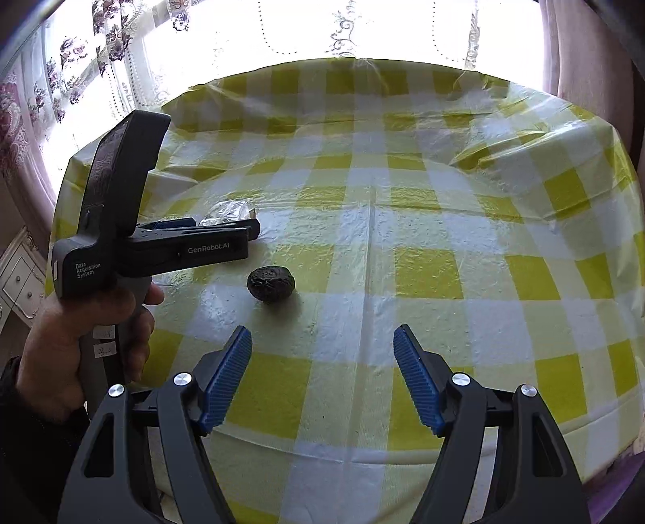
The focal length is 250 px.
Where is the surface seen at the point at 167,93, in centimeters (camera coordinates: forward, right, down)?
(43.3, -41.3, -45.8)

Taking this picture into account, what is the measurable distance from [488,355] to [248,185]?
1.184 ft

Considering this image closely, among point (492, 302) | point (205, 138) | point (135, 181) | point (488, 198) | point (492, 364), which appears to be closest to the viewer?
point (135, 181)

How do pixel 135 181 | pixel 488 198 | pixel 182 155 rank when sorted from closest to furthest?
pixel 135 181
pixel 488 198
pixel 182 155

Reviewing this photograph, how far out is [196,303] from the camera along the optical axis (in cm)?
20.5

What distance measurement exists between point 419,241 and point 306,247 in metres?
0.107

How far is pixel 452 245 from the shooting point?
0.214m

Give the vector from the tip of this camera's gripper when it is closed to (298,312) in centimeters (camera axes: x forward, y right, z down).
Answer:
(5.7, -2.1, -0.2)

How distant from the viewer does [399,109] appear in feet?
1.278

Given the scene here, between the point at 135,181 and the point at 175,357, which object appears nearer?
the point at 135,181

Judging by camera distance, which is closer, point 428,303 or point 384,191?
point 428,303

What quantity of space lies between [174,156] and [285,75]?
0.276 m

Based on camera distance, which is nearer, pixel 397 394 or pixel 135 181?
pixel 135 181

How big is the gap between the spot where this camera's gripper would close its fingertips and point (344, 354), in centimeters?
3.9

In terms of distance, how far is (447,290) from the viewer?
0.181 metres

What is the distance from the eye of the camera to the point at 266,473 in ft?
0.356

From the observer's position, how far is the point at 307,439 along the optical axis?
123mm

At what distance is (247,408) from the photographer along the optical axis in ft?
0.458

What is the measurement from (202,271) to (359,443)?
208 mm

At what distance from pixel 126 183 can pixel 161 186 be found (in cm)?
32.4

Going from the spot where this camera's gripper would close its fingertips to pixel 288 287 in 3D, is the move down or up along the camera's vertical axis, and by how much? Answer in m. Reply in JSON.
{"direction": "up", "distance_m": 0.022}

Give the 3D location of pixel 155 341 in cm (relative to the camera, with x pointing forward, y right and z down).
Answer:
(18.0, -15.4, 6.7)

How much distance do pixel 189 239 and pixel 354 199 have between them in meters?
0.200

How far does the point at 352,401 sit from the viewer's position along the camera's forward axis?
5.39 inches

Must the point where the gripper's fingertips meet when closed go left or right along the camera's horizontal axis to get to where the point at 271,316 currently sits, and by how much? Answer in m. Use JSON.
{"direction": "left", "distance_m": 0.042}

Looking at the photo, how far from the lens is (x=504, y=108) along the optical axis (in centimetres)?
28.6

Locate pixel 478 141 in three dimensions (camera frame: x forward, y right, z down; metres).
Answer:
(0.298, 0.241, -0.197)
